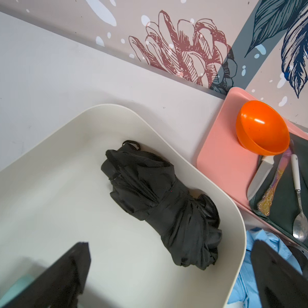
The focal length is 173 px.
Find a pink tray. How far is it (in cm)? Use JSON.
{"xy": [218, 157], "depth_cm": 34.1}
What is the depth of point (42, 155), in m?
0.198
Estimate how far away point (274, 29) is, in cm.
34.7
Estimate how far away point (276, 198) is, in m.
0.337
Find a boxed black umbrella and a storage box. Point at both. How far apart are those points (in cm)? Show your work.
Boxed black umbrella: pixel (162, 203), depth ≈ 21.3 cm
Storage box: pixel (47, 187), depth ≈ 23.6 cm
Gap in the image plane ≈ 15.8 cm
Depth gap = 23.6 - 21.3 = 2.3 cm
Straight-line distance = √(gap in the image plane² + depth gap²) = √(15.8² + 2.3²) = 16.0 cm
